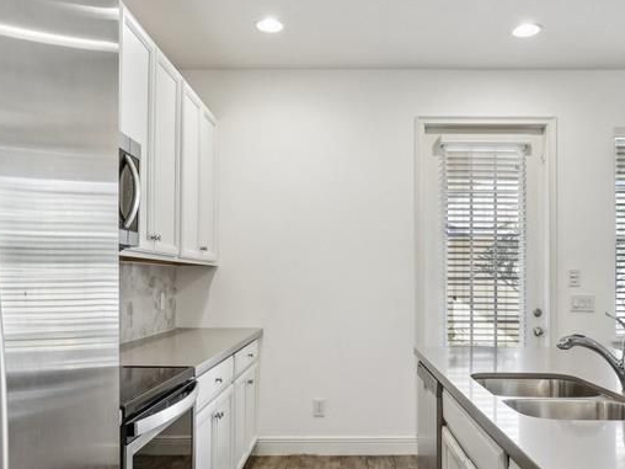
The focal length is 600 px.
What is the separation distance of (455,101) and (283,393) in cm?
237

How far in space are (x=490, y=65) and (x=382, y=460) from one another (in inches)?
111

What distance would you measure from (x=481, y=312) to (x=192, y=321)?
206 centimetres

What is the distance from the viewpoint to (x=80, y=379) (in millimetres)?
803

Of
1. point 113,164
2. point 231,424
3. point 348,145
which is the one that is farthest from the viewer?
point 348,145

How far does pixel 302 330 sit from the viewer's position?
415 centimetres

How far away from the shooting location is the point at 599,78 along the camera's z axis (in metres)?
4.25

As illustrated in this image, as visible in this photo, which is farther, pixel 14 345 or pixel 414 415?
pixel 414 415

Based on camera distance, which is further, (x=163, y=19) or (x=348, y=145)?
(x=348, y=145)

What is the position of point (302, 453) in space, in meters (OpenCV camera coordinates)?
(-0.07, 1.53, 4.03)

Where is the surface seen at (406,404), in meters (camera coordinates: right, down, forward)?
(0.66, 1.19, 4.06)

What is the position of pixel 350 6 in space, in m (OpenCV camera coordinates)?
(0.21, -1.23, 3.41)

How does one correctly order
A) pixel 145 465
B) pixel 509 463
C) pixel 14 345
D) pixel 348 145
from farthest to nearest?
pixel 348 145
pixel 145 465
pixel 509 463
pixel 14 345

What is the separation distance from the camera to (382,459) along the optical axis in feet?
12.9

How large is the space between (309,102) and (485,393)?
3017mm

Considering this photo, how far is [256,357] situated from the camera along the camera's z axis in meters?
3.95

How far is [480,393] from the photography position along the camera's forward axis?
1653 mm

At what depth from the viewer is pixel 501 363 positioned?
2316mm

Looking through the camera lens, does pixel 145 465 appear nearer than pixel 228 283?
Yes

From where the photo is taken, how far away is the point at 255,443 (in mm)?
3977

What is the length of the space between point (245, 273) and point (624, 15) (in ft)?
9.21

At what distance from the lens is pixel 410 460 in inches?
153

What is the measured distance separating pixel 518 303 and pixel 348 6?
90.8 inches
